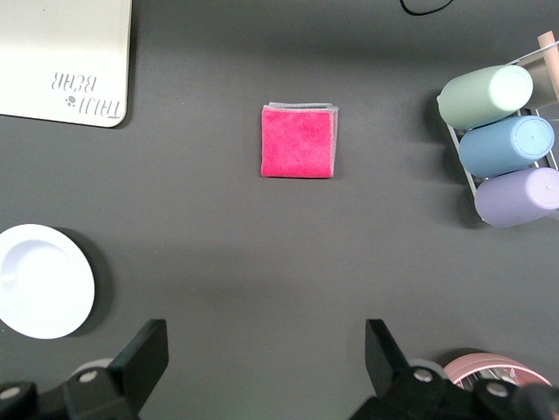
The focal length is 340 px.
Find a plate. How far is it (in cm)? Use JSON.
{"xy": [47, 286], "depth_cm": 65.1}
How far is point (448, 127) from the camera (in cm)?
54.3
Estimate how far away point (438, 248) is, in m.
0.575
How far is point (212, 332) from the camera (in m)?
0.636
